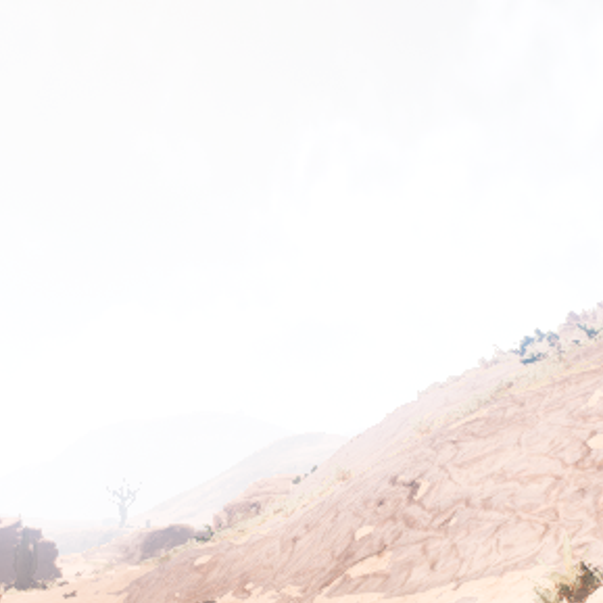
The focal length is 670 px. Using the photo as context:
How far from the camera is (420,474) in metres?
8.49

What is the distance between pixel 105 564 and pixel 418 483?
48708 mm

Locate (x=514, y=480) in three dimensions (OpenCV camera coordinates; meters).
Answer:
(2.24, 1.94, 6.79)

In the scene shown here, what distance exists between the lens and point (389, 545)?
707cm

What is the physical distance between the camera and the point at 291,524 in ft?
36.9

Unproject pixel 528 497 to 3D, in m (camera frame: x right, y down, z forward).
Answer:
(2.24, 1.98, 6.32)

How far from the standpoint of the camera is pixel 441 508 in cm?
716

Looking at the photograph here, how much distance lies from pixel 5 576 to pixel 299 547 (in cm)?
4028

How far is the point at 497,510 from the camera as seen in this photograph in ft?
21.1

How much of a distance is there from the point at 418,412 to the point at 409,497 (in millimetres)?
8700

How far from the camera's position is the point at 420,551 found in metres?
6.50

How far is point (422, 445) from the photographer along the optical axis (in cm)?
994

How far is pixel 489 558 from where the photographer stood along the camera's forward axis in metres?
5.72

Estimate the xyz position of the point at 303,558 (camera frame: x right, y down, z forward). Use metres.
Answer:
(0.03, 3.71, 9.03)

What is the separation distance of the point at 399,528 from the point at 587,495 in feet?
7.50

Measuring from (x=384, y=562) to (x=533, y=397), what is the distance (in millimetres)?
3517

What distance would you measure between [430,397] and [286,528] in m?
7.18

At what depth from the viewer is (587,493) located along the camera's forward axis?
582 centimetres
